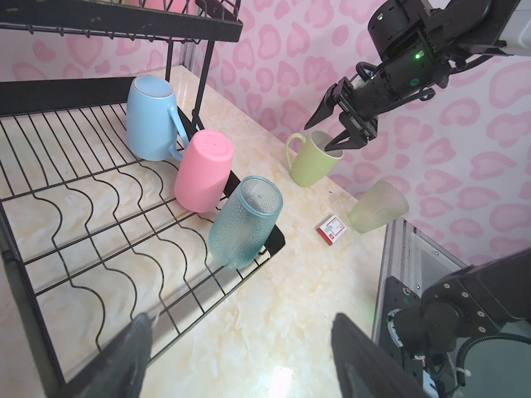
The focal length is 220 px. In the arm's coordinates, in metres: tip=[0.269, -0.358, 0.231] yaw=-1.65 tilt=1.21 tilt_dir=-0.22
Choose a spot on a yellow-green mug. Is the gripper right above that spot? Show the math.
Yellow-green mug: pixel (310, 165)
Where the gripper would land: (174, 375)
Gap right in the picture ≈ 0.215 m
Gap up in the picture ≈ 0.340 m
Picture right, in the arm's axes = (cos(yaw), sin(yaw)) = (cos(-1.65), sin(-1.65)) = (-0.079, -0.997)
Picture up, in the arm's axes = (-sin(yaw), cos(yaw)) = (0.997, -0.079)
Move = gap right * picture right + gap up * picture up = 0.215 * (-0.079, -0.997) + 0.340 * (0.997, -0.079) = (0.322, -0.241) m
New position = tip + move = (0.269, -0.358) + (0.322, -0.241) = (0.591, -0.599) m
Distance to move = sqrt(0.322^2 + (-0.241)^2) = 0.402 m
Lined up (within 0.02 m)? 0.402 >= 0.02, so no
